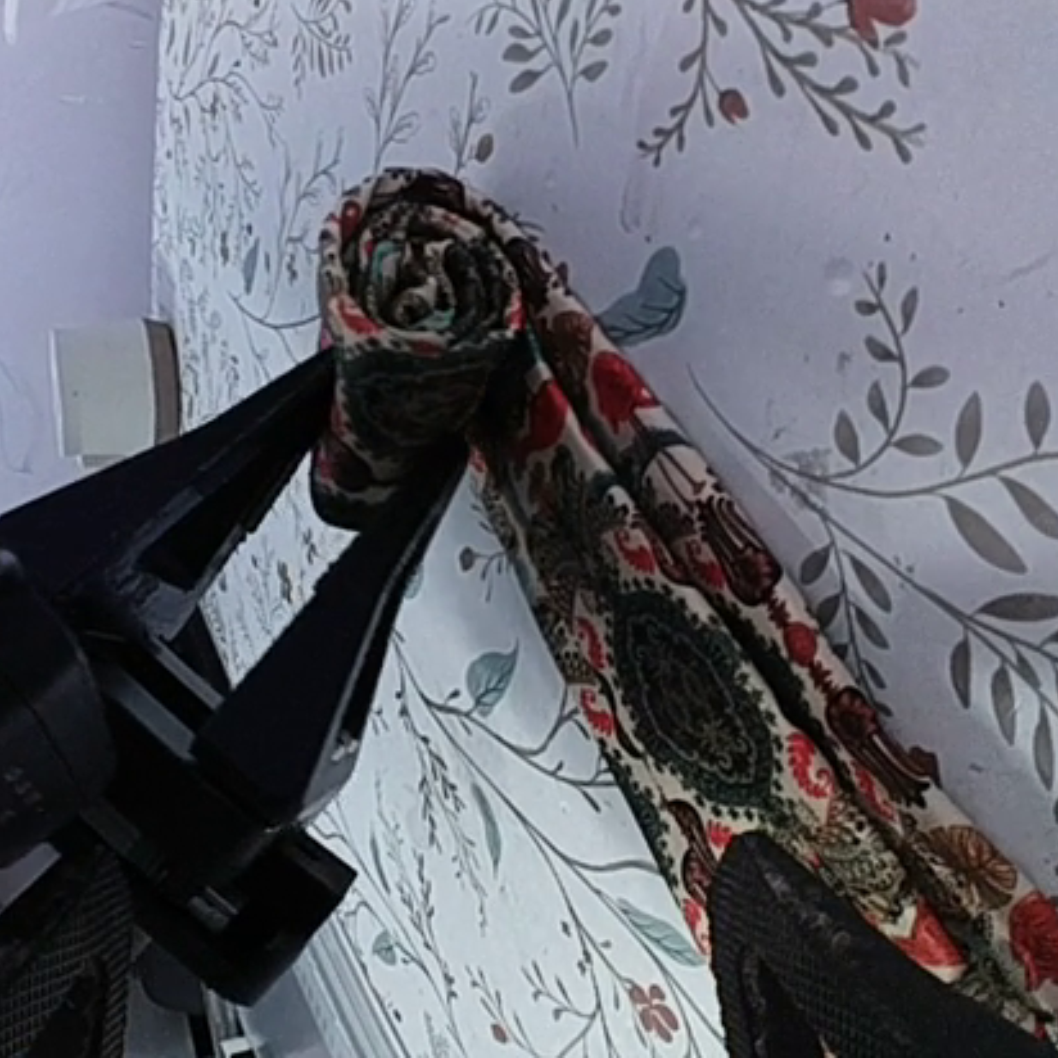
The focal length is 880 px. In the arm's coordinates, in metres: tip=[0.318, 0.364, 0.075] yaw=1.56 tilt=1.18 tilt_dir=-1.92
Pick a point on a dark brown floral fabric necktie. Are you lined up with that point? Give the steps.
Dark brown floral fabric necktie: pixel (725, 712)
Spot straight below the gripper: (757, 767)
Offset right in the image ≈ -0.007 m
Offset up in the image ≈ 0.006 m
Image right, in the arm's axes = (cos(yaw), sin(yaw)) = (cos(1.56), sin(1.56)) = (0.011, 1.000)
Image up, in the arm's axes = (-sin(yaw), cos(yaw)) = (-1.000, 0.011)
Move = offset right × image right + offset up × image up = -0.007 × (0.011, 1.000) + 0.006 × (-1.000, 0.011) = (-0.006, -0.007) m
Goal = tip + move = (0.318, 0.364) + (-0.006, -0.007) = (0.312, 0.357) m
Length of the move = √((-0.006)² + (-0.007)²) = 0.009 m
Lined up (within 0.02 m)? 0.009 < 0.02, so yes
